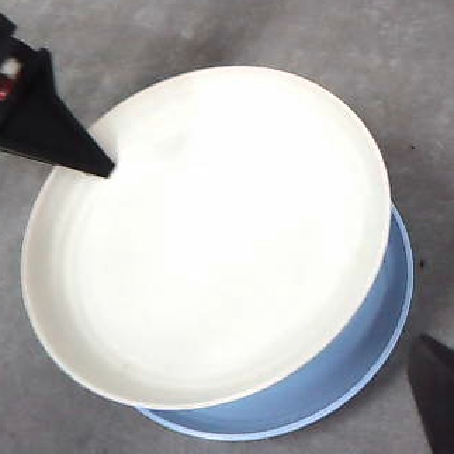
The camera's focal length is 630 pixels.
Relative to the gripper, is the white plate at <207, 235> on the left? No
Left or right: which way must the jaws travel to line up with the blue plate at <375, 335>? Right
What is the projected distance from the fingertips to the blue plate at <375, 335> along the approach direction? ~0.19 metres
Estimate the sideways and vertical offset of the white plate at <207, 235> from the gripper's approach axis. 0.02 metres right and 0.07 metres down
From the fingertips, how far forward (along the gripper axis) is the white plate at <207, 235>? ~0.22 metres
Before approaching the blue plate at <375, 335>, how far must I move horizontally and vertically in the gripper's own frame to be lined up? 0.11 metres right and 0.12 metres down
